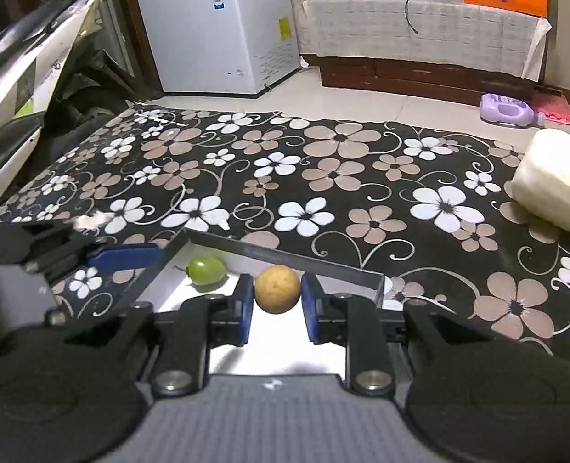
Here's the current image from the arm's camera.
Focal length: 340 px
How far is the spot at pixel [538, 50] to the round yellow-brown fruit at [277, 289]?
[A] 919 millimetres [B] 4895 millimetres [C] 2803 millimetres [D] 1605 millimetres
D
what is distance between the spot at pixel [206, 238] and the spot at pixel [42, 21]
[A] 512 millimetres [B] 1106 millimetres
B
Looking at this photo, what's the depth of the round yellow-brown fruit at [277, 289]?
[A] 318 millimetres [B] 134 millimetres [C] 206 millimetres
B
Depth-wise, the spot at pixel [178, 300] or the spot at pixel [110, 65]: which comes first?
[A] the spot at pixel [178, 300] [B] the spot at pixel [110, 65]
A
Depth of the spot at pixel [476, 36] from the viewer?
[A] 1147 millimetres [B] 691 millimetres
A
does the camera sit more than 96 millimetres from the spot at pixel [543, 367]
[A] No [B] Yes
A
Kindly provide the distance between the spot at pixel [178, 300] and the spot at pixel [543, 367].
[A] 567 millimetres [B] 268 millimetres
B
In this picture, how far from the camera is the spot at pixel [538, 50]?
[A] 494 millimetres [B] 1005 millimetres
B
